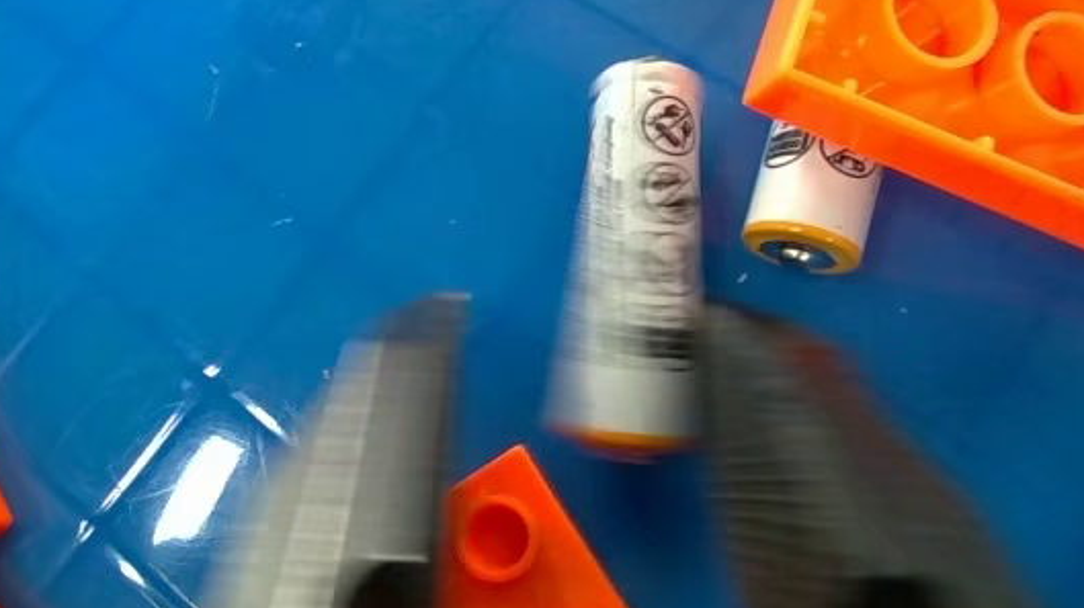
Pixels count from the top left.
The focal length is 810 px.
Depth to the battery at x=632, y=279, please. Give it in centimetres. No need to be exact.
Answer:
10cm or so.
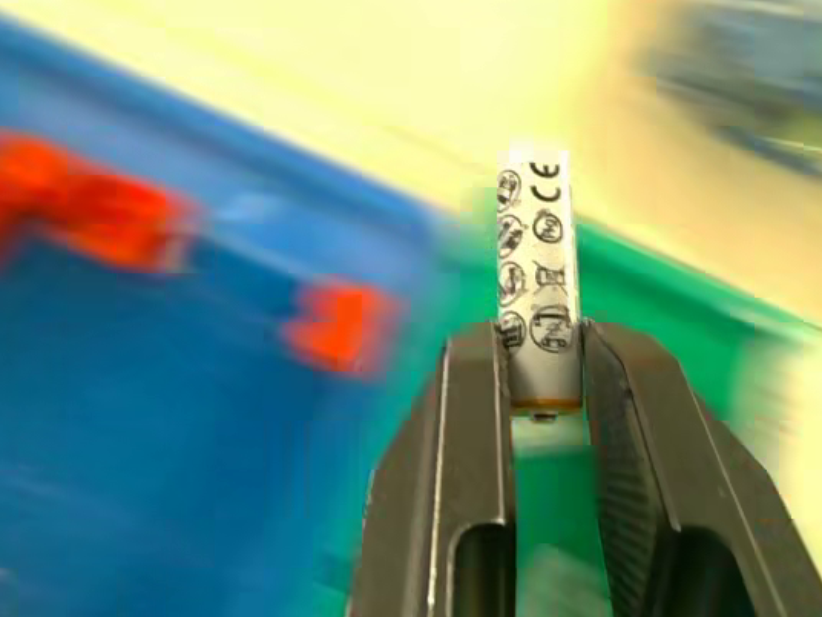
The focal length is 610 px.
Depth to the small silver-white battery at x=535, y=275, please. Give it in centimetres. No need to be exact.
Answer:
10cm or so.
